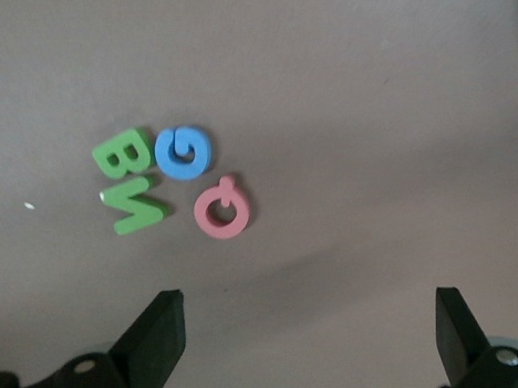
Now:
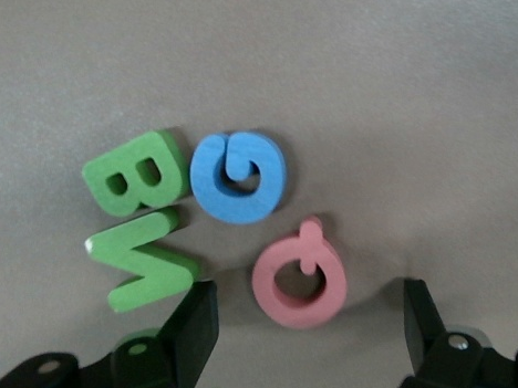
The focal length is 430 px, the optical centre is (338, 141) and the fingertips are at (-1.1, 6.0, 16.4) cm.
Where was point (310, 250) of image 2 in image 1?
[226, 193]
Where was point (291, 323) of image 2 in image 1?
[218, 235]
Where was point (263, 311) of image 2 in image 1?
[202, 229]
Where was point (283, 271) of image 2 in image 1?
[212, 205]
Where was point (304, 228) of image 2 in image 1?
[222, 181]
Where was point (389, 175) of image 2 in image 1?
[271, 149]
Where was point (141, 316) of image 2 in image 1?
[133, 237]
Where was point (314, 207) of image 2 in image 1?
[229, 169]
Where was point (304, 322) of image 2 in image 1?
[226, 234]
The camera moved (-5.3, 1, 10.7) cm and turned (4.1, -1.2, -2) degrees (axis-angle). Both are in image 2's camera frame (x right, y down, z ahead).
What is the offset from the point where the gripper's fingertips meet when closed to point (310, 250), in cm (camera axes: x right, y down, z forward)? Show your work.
In image 1: (226, 193)
Lens distortion: small
With the camera's turn undone = (226, 193) rotated by (-4.1, 1.2, 2) degrees = (232, 220)
Parallax in x = 232 − 310 = -78 px
Pixels from centre = 232 − 338 = -106 px
Depth = (focal length × move right − pixels from centre × move ahead) / parallax = (430 × (-5.3) − (-106) × 10.7) / (-78) = (-2279 − (-1134.2)) / (-78) = -1144.8 / (-78) = 14.7 cm
Right of the camera = (x − centre x) × depth / focal length = (310 − 338) × 14.7 / 430 = -1.0 cm
Down from the camera = (y − centre y) × depth / focal length = (250 − 141) × 14.7 / 430 = 3.7 cm
Offset = (right, down, depth) − fingertips = (-1.0, 3.7, 14.7) − (-1.1, 6.0, 16.4) = (0.1, -2.3, -1.7) cm
Between the fingers? no
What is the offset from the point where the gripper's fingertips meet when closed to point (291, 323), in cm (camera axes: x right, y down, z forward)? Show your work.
In image 1: (218, 235)
Lens distortion: small
With the camera's turn undone = (218, 235) rotated by (-4.1, 1.2, 2) degrees = (222, 263)
Parallax in x = 222 − 291 = -69 px
Pixels from centre = 222 − 338 = -116 px
Depth = (focal length × move right − pixels from centre × move ahead) / parallax = (430 × (-5.3) − (-116) × 10.7) / (-69) = (-2279 − (-1241.2)) / (-69) = -1037.8 / (-69) = 15.0 cm
Right of the camera = (x − centre x) × depth / focal length = (291 − 338) × 15.0 / 430 = -1.6 cm
Down from the camera = (y − centre y) × depth / focal length = (323 − 141) × 15.0 / 430 = 6.3 cm
Offset = (right, down, depth) − fingertips = (-1.6, 6.3, 15.0) − (-1.1, 6.0, 16.4) = (-0.5, 0.3, -1.4) cm
Between the fingers? yes
